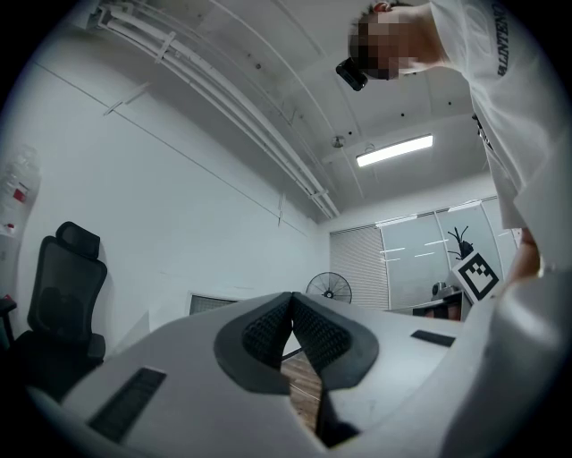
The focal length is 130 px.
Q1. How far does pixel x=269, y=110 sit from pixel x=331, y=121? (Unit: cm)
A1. They're about 112.9 centimeters apart.

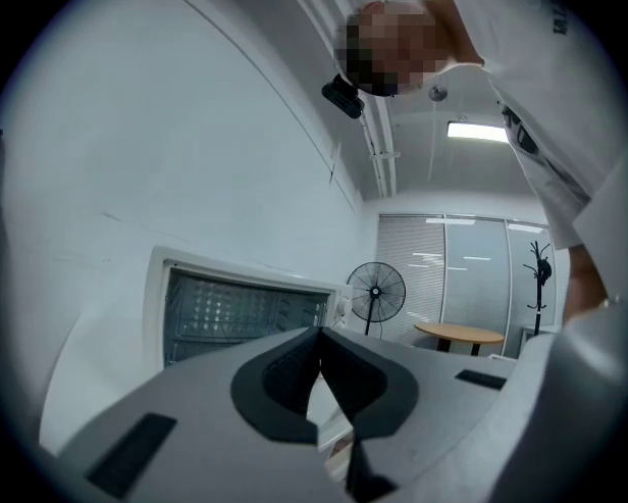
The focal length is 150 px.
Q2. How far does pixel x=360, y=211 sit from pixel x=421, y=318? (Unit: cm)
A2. They're about 186.3 centimeters apart.

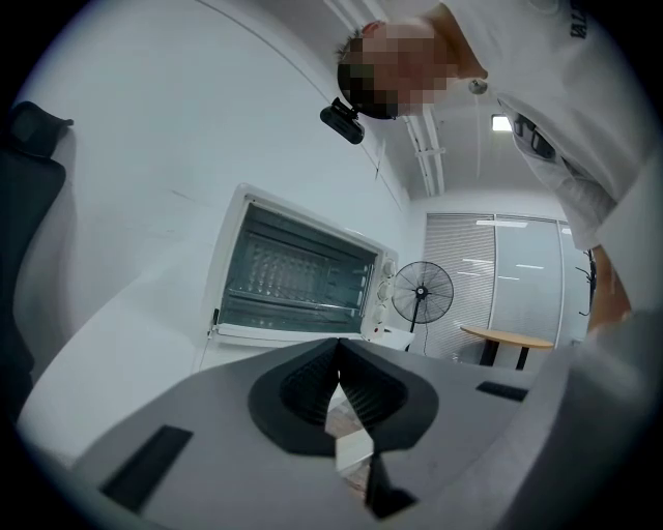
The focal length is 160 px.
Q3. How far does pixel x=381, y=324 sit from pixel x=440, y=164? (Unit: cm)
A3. They're about 234.0 centimeters apart.

